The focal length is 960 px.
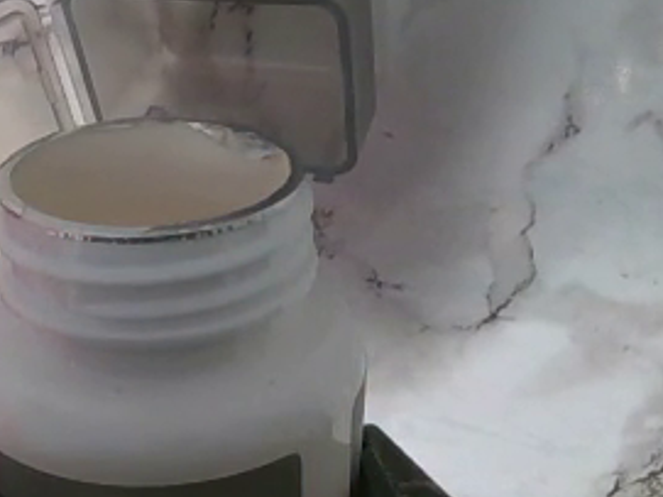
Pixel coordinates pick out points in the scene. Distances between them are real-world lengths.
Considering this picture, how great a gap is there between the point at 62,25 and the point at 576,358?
0.351 feet

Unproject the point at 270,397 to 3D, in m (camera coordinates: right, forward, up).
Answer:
(-0.007, 0.102, -0.016)

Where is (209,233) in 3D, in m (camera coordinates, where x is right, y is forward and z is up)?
(-0.012, 0.094, 0.001)

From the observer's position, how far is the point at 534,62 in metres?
0.136

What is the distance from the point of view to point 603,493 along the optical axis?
0.674 feet

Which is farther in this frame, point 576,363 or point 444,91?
point 576,363

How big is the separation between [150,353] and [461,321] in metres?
0.090

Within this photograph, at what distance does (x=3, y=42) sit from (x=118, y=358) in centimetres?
4.8

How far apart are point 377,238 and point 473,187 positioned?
21 mm

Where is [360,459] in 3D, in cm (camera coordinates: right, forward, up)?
(0.3, 12.0, -2.6)

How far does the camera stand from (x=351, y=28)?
0.383 feet

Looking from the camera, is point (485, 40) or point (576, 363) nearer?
point (485, 40)

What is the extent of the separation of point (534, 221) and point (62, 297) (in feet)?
0.279

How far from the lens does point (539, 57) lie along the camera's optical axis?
13.6 cm

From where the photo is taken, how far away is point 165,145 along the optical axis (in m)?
0.111

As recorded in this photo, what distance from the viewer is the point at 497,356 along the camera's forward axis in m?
0.183

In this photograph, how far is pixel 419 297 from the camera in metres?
0.177

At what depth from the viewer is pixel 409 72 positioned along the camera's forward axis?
5.61 inches

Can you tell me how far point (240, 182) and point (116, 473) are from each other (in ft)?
0.110

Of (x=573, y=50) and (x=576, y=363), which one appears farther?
(x=576, y=363)

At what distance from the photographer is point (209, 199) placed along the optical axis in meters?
0.099
